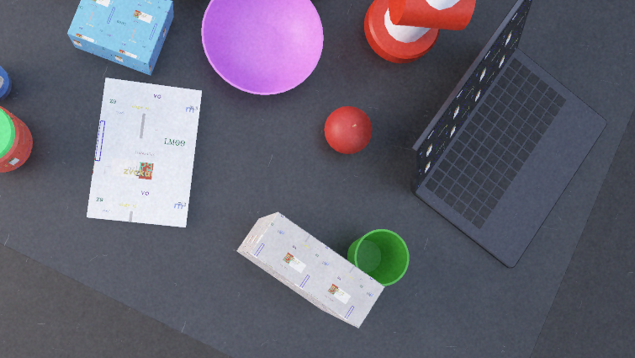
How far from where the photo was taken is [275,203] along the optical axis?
100.1 cm

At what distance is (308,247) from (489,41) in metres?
0.375

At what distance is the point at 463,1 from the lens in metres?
0.888

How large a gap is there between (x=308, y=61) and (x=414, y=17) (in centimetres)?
18.1

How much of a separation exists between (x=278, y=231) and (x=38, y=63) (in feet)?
1.506

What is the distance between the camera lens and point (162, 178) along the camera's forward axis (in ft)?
3.154

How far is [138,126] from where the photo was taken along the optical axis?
0.961 m

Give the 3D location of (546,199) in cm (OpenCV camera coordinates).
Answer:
(36.6, 3.2, 107.2)

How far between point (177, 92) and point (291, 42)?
0.191 meters

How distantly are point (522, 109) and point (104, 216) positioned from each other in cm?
66.8

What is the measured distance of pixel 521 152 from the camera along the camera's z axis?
42.17 inches

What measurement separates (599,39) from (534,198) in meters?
0.304

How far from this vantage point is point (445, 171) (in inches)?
41.07

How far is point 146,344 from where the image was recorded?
157.0 centimetres

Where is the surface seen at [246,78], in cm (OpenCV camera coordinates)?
(-10.6, -15.0, 99.6)

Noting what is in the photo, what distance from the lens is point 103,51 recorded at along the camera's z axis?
0.936 m

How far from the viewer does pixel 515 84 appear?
1.081 metres

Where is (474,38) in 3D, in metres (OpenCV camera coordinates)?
(0.257, -0.229, 1.089)
